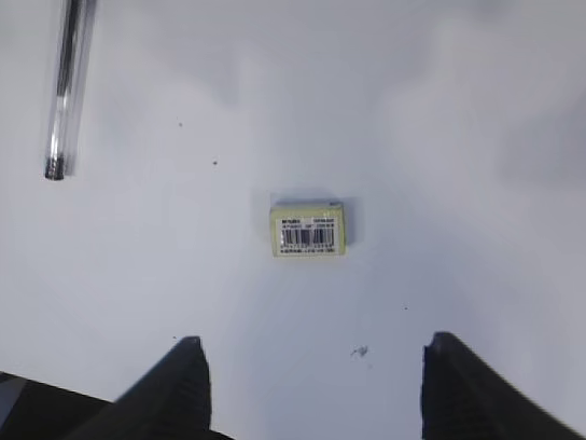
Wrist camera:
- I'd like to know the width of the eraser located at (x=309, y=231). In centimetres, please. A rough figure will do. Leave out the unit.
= 3
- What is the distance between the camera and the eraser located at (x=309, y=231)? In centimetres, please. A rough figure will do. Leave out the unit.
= 23
